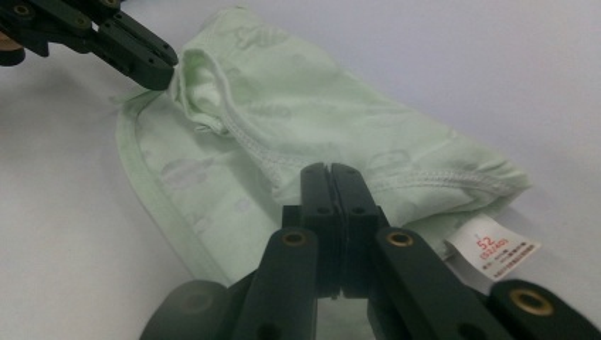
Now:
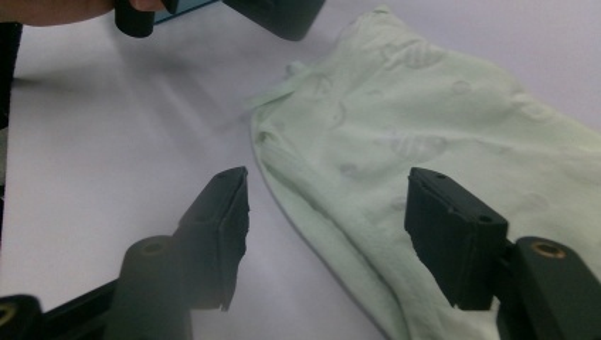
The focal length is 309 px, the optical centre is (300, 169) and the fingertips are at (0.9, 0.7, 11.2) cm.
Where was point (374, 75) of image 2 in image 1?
[231, 54]
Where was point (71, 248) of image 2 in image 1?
out of view
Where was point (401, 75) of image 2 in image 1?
[254, 53]
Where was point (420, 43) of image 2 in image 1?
[268, 26]
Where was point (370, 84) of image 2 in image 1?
[228, 62]
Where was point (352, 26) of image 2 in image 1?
[213, 16]
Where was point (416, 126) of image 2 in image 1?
[268, 97]
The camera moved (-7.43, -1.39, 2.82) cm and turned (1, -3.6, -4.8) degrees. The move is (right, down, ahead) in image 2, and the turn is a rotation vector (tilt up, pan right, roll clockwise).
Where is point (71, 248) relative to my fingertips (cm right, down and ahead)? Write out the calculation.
Match in image 1: out of view, so can't triangulate
Estimated depth ~ 15.2 cm
Right of the camera = (x - centre x) * depth / focal length = (71 - 300) * 15.2 / 309 = -11.3 cm
Down from the camera = (y - centre y) * depth / focal length = (248 - 169) * 15.2 / 309 = 3.9 cm
Offset = (right, down, depth) - fingertips = (-11.3, 3.9, 15.2) - (0.9, 0.7, 11.2) = (-12.2, 3.2, 4.0) cm
Between the fingers? no
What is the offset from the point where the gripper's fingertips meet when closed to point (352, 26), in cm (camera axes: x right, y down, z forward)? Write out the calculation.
Match in image 1: (213, 16)
Lens distortion: small
With the camera's turn undone = (213, 16) rotated by (-1, 3.6, 4.8) degrees = (247, 19)
Shift in x = 247 - 352 = -105 px
Pixels from centre = 247 - 300 = -53 px
Depth = (focal length * move right - pixels from centre * move ahead) / shift = (309 * (-7.43) - (-53) * 2.82) / (-105) = (-2295.87 - (-149.46)) / (-105) = -2146.41 / (-105) = 20.4 cm
Right of the camera = (x - centre x) * depth / focal length = (352 - 300) * 20.4 / 309 = 3.4 cm
Down from the camera = (y - centre y) * depth / focal length = (26 - 169) * 20.4 / 309 = -9.4 cm
Offset = (right, down, depth) - fingertips = (3.4, -9.4, 20.4) - (0.9, 0.7, 11.2) = (2.5, -10.1, 9.2) cm
Between the fingers? no
